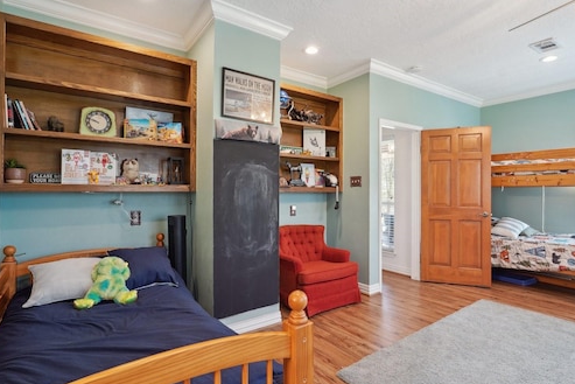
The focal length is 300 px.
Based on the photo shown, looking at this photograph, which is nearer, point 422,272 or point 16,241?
point 16,241

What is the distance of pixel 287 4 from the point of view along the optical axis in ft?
8.26

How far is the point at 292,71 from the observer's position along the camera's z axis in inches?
152

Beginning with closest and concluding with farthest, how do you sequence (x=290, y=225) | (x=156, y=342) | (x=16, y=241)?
1. (x=156, y=342)
2. (x=16, y=241)
3. (x=290, y=225)

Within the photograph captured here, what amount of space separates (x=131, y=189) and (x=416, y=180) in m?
3.64

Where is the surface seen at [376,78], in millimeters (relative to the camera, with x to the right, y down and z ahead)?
(1096, -1400, 3743)

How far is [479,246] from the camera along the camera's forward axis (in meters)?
3.99

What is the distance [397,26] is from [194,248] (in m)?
2.85

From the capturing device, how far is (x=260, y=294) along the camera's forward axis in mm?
2747

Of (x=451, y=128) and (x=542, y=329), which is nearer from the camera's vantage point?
(x=542, y=329)

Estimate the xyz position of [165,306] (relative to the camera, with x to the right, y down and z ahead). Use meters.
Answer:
(-0.77, 0.72, 1.89)

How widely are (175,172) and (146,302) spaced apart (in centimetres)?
134

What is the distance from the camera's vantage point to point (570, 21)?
278cm

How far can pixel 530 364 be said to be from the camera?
216 centimetres

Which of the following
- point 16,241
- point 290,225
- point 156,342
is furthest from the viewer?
point 290,225

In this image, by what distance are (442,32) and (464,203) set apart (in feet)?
7.30

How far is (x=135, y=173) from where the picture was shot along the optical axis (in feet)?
8.78

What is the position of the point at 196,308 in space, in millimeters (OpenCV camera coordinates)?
(-575, 737, 1898)

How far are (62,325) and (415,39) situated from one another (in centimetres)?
373

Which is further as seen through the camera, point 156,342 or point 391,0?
point 391,0

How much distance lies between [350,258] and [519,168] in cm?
259

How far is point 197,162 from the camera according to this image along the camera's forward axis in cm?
279

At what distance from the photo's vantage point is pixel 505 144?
16.8 ft
